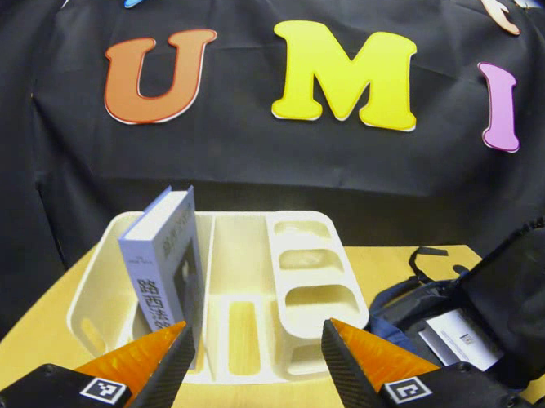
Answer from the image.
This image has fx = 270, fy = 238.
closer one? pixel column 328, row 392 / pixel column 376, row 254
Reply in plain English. When pixel column 328, row 392 and pixel column 376, row 254 are compared by distance to the camera, the closer is pixel column 328, row 392.
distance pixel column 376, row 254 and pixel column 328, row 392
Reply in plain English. The Euclidean distance from pixel column 376, row 254 to pixel column 328, row 392 measures 17.5 in.
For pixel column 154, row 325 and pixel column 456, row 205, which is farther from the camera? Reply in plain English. Given pixel column 154, row 325 and pixel column 456, row 205, the farther one from the lens is pixel column 456, row 205.
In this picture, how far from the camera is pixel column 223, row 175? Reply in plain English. The distance from the camera to pixel column 223, row 175 is 23.2 in.
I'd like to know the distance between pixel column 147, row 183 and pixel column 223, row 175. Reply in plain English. Between pixel column 147, row 183 and pixel column 223, row 175, the distance is 7.9 in.
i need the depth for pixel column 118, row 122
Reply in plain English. The estimated depth of pixel column 118, row 122 from the camera is 21.3 in.
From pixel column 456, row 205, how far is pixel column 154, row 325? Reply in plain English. From pixel column 456, row 205 to pixel column 154, row 325 it is 30.0 in.
